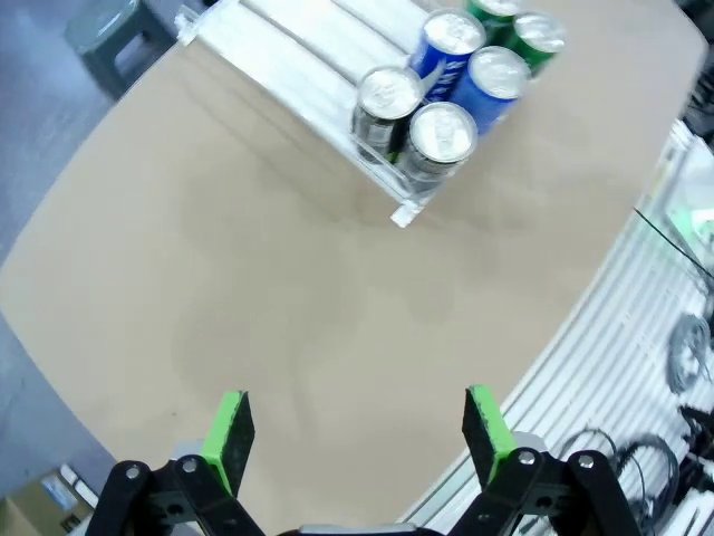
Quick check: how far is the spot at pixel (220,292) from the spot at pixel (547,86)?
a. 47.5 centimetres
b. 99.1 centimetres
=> a
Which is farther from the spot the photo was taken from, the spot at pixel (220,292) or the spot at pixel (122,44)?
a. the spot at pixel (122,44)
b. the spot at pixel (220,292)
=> a
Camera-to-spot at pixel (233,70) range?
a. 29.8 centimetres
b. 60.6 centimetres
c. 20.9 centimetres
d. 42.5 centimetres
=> d
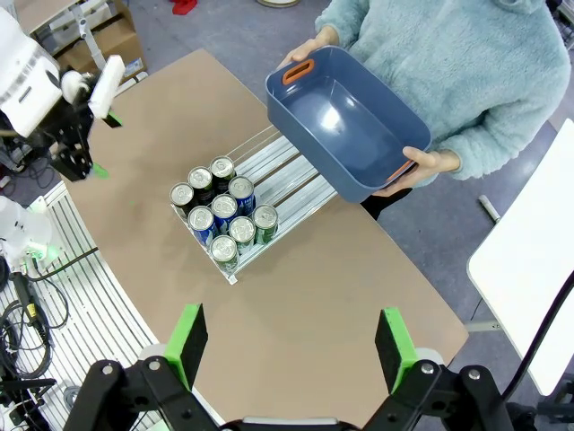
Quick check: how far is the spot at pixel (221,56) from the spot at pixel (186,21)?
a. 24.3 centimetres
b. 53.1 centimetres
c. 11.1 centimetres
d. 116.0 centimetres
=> b
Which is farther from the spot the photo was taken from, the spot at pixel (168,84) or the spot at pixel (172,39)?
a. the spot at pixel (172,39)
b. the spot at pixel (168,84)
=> a
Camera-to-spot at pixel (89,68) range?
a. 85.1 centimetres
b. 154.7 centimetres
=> b
